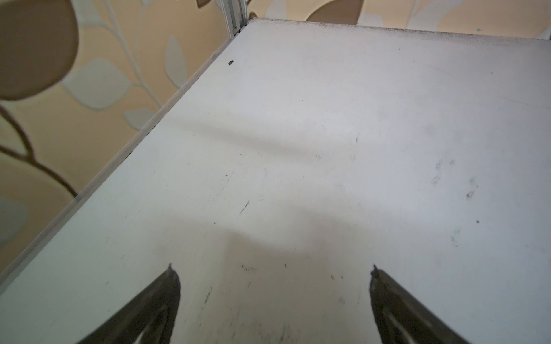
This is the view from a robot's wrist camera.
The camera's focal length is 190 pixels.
Question: What's the distance to the spot at (166, 168) from the camera position? (Unit: centimetres) Answer in a sentence.
Answer: Relative to the camera, the spot at (166, 168) sits at a depth of 19.2 centimeters.

Question: How much larger is the depth of the spot at (83, 222) than that of the spot at (377, 275)? (Unit: centimetres) Answer in a sentence.
Answer: The front-to-back separation from the spot at (377, 275) back to the spot at (83, 222) is 7.7 centimeters.

Question: Between the spot at (377, 275) and the spot at (440, 78), what's the distance? (Unit: centimetres) Answer in a sentence.
Answer: In the real scene, the spot at (377, 275) and the spot at (440, 78) are separated by 26.4 centimeters, point to point.

Question: Which is closer to the camera if you compare the spot at (139, 318) and the spot at (433, 297)? Answer in a sentence.
Answer: For the spot at (139, 318) versus the spot at (433, 297), closer to the camera is the spot at (139, 318).

Question: Work out how far the spot at (433, 297) is from the spot at (83, 222). (Unit: centimetres) Answer in a sentence.
Answer: Between the spot at (433, 297) and the spot at (83, 222), the distance is 27.4 centimeters.

Question: From the camera, how far is the spot at (370, 113)? (Unit: centimetres) Answer in a sentence.
Answer: The depth of the spot at (370, 113) is 21.3 centimeters.

Question: Tell me how far into the scene the spot at (440, 78) sits, measured from the camera. (Unit: centimetres) Answer in a sentence.
Answer: From the viewpoint of this photo, the spot at (440, 78) is 23.7 centimeters away.

Question: Taking depth into account, what's the distance between the spot at (139, 318) and the spot at (166, 168)? (Unit: centimetres) Answer in a sentence.
Answer: The distance separating the spot at (139, 318) and the spot at (166, 168) is roughly 14.7 centimeters.

